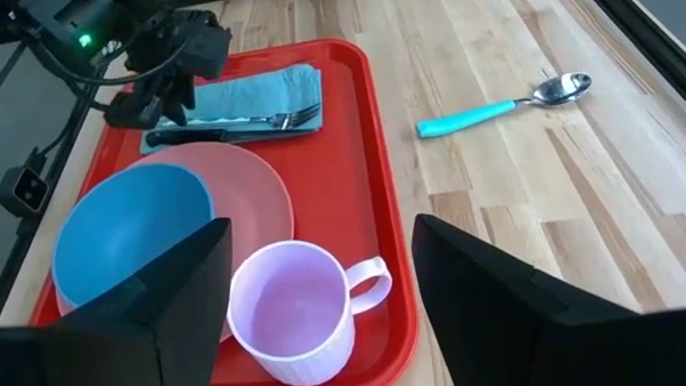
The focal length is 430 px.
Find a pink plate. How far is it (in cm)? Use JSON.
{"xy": [241, 179], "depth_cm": 47.2}
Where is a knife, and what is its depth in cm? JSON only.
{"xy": [173, 137], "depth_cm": 54.1}
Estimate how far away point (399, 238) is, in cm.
38.6
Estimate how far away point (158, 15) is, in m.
0.420
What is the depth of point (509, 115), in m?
0.474
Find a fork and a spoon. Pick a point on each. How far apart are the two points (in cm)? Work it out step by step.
Fork: at (286, 120), depth: about 51.9 cm
Spoon: at (560, 91), depth: about 47.5 cm
Difference across the image: about 30.5 cm
Depth difference = 51.9 - 47.5 = 4.4 cm
Distance = sqrt(difference across the image^2 + depth difference^2) = sqrt(30.5^2 + 4.4^2) = 30.8 cm
